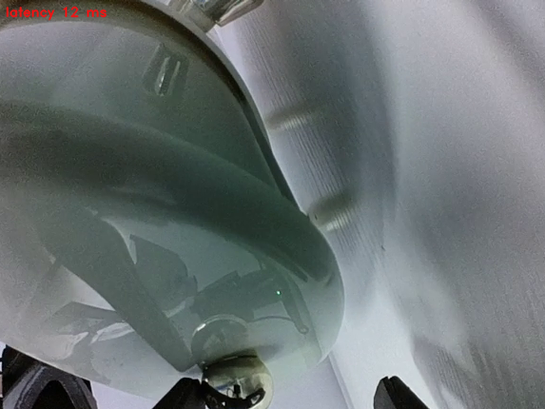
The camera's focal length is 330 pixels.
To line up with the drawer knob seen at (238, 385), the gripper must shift left.
